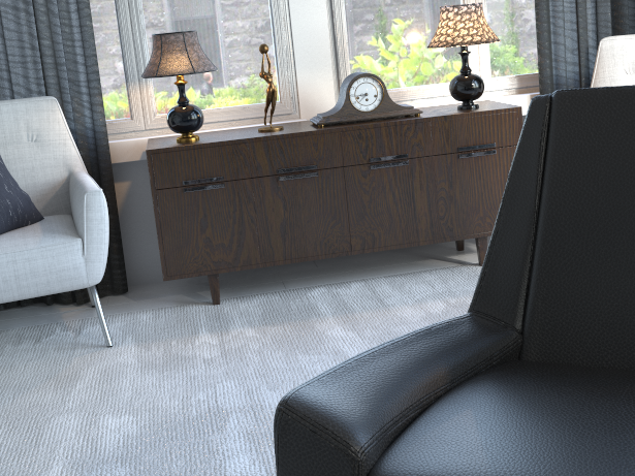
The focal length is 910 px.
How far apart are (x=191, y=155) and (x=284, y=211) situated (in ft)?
1.29

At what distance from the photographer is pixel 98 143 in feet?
11.6

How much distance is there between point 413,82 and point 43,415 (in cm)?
208

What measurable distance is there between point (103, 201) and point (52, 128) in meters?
0.56

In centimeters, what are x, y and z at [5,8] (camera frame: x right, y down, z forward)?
(-116, -85, 338)

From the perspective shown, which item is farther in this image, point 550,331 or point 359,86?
point 359,86

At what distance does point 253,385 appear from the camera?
8.53ft

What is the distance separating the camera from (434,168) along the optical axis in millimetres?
3401

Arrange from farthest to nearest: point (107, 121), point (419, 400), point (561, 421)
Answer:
point (107, 121) → point (419, 400) → point (561, 421)

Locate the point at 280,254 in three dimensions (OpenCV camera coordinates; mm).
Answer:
(-137, 60, 3382)

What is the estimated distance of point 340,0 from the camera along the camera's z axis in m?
3.70

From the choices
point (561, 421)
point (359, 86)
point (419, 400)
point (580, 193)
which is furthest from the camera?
point (359, 86)

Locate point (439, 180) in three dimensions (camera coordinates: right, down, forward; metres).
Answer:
(0.46, -0.22, 3.42)

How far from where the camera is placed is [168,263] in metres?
3.32

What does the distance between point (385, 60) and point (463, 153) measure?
0.64m

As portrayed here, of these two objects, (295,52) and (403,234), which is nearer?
(403,234)

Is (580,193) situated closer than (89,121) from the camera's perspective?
Yes

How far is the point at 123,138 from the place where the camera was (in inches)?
145

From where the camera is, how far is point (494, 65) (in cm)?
388

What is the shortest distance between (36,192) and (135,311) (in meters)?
0.57

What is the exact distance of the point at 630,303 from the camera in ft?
5.31

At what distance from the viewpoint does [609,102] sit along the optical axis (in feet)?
5.52

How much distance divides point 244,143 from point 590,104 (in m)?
1.76
